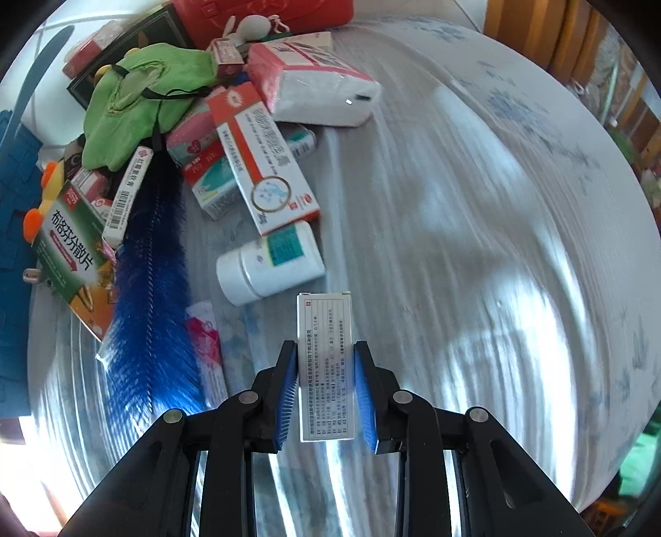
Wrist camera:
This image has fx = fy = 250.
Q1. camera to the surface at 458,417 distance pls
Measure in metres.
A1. 0.07 m

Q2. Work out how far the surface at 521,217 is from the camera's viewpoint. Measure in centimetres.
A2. 15 cm

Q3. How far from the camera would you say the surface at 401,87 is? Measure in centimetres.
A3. 21 cm

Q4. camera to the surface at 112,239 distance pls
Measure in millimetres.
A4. 136 mm

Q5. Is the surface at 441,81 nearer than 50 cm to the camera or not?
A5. yes

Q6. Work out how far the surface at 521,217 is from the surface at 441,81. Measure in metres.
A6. 0.19 m

